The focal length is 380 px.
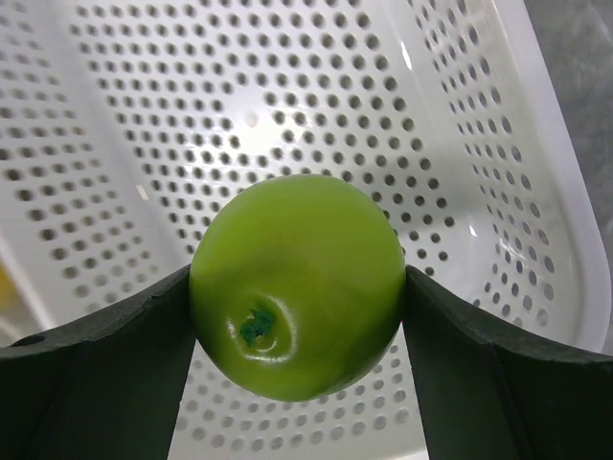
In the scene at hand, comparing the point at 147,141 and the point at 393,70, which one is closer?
the point at 393,70

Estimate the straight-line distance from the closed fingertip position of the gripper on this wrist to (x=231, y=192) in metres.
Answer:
0.109

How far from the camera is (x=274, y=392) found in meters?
0.114

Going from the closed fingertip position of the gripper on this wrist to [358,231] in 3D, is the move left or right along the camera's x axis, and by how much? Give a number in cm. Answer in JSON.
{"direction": "right", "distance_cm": 1.9}

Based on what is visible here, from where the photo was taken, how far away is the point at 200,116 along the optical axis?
23.1 cm

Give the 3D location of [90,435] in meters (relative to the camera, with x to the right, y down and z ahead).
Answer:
(-0.045, 0.042, 0.076)

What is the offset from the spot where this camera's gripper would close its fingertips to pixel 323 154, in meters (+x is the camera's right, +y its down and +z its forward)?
(0.011, -0.061, 0.072)

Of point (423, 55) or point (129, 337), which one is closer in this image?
point (129, 337)

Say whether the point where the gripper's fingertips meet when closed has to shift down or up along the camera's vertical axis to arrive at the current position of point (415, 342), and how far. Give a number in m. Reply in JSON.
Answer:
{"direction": "down", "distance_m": 0.020}

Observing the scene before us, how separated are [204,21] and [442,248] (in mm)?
191

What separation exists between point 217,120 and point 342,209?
0.144m

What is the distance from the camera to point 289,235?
0.356 ft

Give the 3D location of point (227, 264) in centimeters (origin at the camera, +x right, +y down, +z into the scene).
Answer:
(-2.5, 1.1, 11.0)

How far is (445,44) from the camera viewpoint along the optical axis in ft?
0.561

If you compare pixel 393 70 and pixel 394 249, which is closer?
pixel 394 249

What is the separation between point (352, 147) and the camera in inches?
8.54

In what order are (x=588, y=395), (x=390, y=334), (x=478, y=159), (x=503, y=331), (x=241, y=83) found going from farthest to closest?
1. (x=241, y=83)
2. (x=478, y=159)
3. (x=390, y=334)
4. (x=503, y=331)
5. (x=588, y=395)

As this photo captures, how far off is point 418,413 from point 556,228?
0.119 meters

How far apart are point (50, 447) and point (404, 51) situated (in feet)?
0.688

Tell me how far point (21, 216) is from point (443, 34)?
225 mm

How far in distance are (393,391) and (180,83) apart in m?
0.223

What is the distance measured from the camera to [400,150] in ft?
0.695

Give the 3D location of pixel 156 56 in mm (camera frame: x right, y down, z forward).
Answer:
(-96, -105, 228)

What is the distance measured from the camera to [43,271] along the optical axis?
0.187 metres

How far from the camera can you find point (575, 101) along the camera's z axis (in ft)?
0.627

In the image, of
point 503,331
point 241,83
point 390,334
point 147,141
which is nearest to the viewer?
point 503,331

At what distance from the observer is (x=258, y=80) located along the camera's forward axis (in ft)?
0.720
